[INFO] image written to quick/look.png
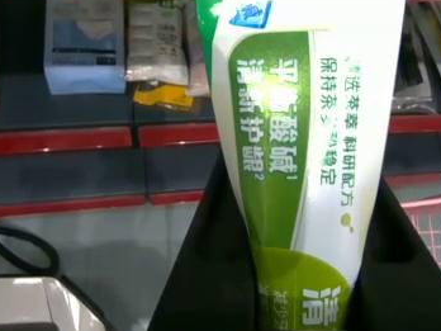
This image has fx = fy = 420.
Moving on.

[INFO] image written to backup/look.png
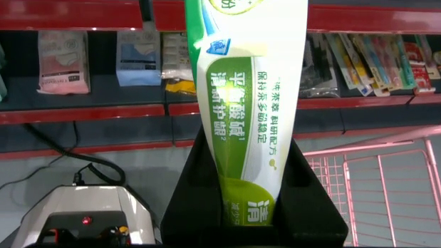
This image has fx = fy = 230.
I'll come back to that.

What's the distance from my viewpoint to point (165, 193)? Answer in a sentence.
Point (165, 193) appears at a camera distance of 111.0 cm.
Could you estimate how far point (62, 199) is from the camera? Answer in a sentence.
In this image, the depth of point (62, 199) is roughly 88.1 cm.
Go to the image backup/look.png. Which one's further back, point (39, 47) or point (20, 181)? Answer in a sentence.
Looking at point (39, 47) and point (20, 181), the one further back is point (20, 181).
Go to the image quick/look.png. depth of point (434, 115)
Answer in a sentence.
As far as I can tell, point (434, 115) is 76.3 cm from the camera.
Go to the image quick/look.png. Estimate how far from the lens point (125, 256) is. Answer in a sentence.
As far as I can tell, point (125, 256) is 113.5 cm from the camera.
